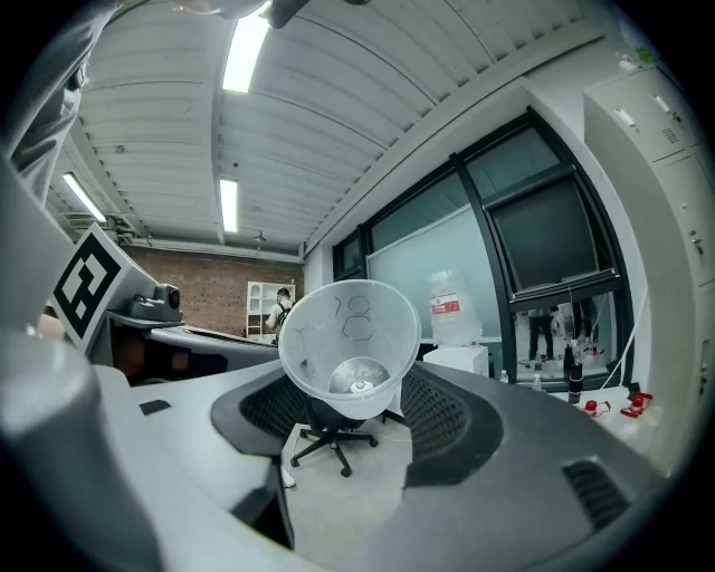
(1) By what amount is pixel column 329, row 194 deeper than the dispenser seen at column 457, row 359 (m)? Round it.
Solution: Around 1.7 metres, I think.
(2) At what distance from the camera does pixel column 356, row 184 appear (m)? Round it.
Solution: Roughly 2.2 metres from the viewpoint.
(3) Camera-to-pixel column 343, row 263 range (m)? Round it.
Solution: Approximately 3.4 metres.
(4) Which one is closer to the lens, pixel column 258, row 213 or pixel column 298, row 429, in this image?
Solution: Pixel column 298, row 429.
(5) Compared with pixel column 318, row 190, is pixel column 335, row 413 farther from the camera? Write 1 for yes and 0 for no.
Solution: 0
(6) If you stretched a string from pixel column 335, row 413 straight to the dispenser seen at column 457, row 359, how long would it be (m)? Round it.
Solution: I get 0.8 metres.
